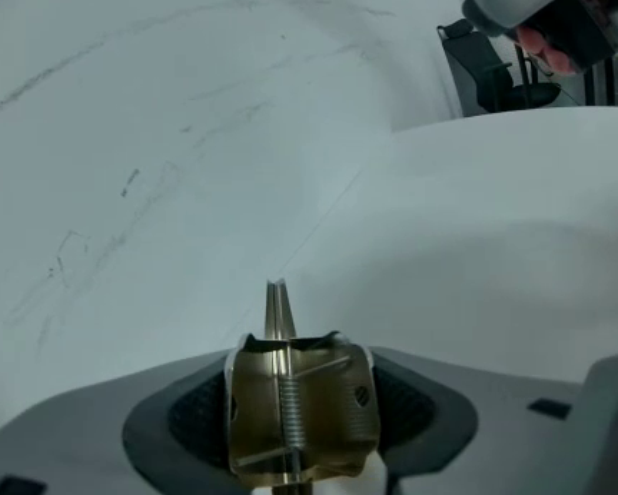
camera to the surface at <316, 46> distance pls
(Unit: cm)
27.8 cm
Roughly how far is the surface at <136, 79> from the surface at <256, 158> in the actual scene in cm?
14.9 cm
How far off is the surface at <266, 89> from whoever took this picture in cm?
22.9 cm
